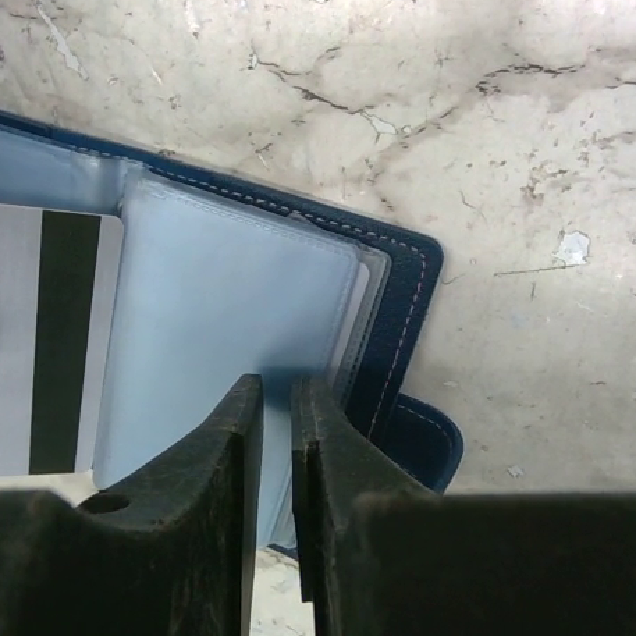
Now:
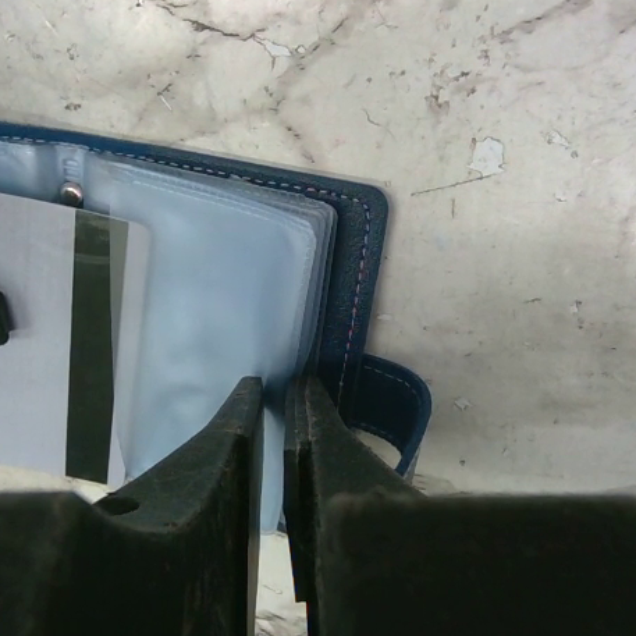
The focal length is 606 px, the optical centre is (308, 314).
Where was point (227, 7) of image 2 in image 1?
[340, 81]
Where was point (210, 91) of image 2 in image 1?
[310, 155]
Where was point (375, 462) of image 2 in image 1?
on the gripper
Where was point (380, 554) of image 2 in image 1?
on the gripper
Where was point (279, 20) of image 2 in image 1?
[389, 99]
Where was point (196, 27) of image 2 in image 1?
[306, 95]
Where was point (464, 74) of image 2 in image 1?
[561, 172]
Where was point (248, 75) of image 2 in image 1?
[350, 146]
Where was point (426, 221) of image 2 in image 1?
[505, 300]
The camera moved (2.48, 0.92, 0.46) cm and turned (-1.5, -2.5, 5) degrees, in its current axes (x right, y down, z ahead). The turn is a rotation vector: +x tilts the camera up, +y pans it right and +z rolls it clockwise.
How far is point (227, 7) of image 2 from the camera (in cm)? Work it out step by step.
Match in image 1: (340, 81)
Lens distortion: small
With the camera's turn undone = (340, 81) rotated by (1.5, 2.5, -5) degrees = (346, 59)
Parallax in x = 346 − 227 = 119 px
Pixels from centre = 346 − 308 = 38 px
Depth = (focal length × move right − pixels from centre × move ahead) ÷ parallax = (606 × 2.48 − 38 × 0.46) ÷ 119 = (1502.88 − 17.48) ÷ 119 = 1485.4 ÷ 119 = 12.5 cm
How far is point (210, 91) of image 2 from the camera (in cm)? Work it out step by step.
Match in image 1: (310, 155)
Lens distortion: small
With the camera's turn undone = (310, 155) rotated by (1.5, 2.5, -5) degrees = (322, 137)
Parallax in x = 322 − 210 = 112 px
Pixels from centre = 322 − 308 = 14 px
Depth = (focal length × move right − pixels from centre × move ahead) ÷ parallax = (606 × 2.48 − 14 × 0.46) ÷ 112 = (1502.88 − 6.44) ÷ 112 = 1496.44 ÷ 112 = 13.4 cm
